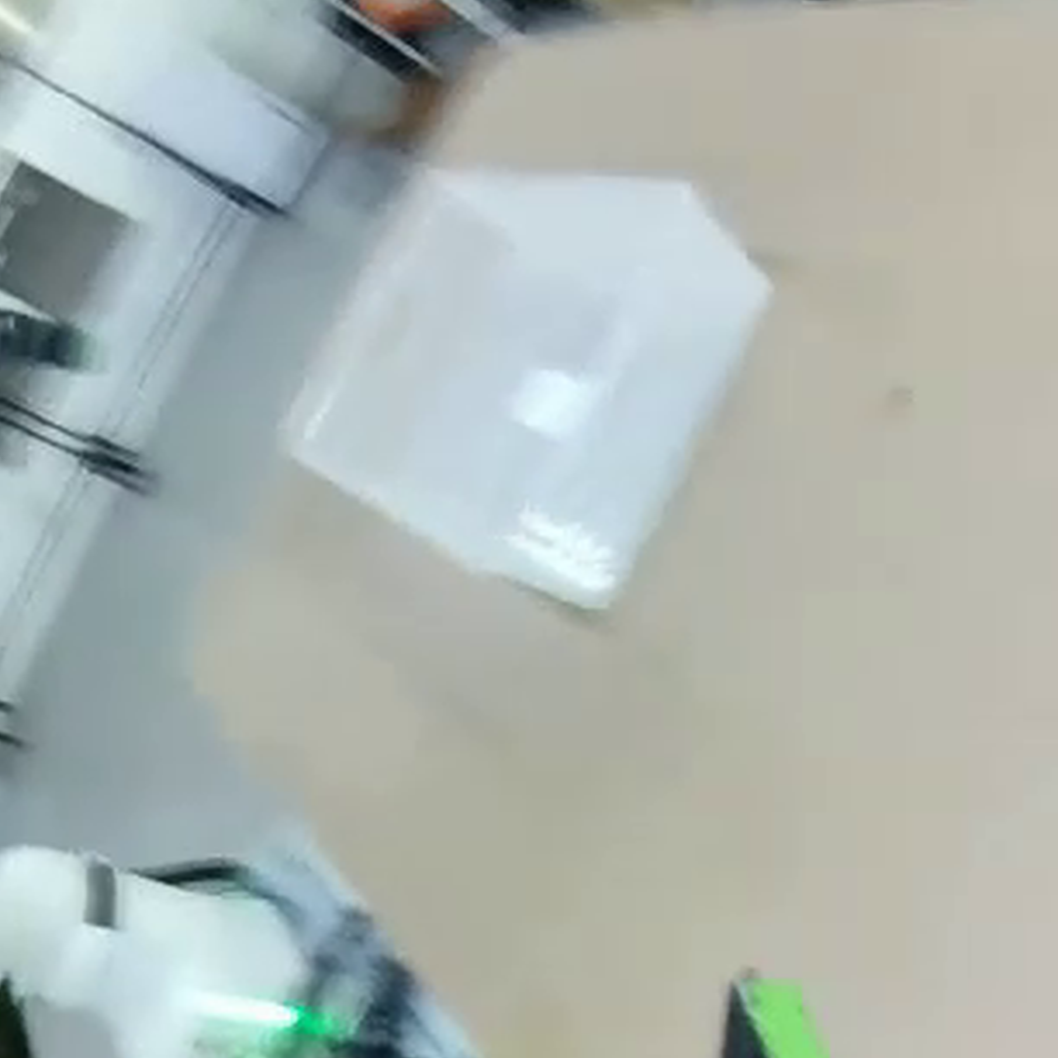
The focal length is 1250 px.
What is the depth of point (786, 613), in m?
0.509
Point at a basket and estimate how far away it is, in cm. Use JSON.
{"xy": [537, 375], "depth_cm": 72.9}
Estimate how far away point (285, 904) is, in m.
0.990
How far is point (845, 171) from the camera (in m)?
0.568
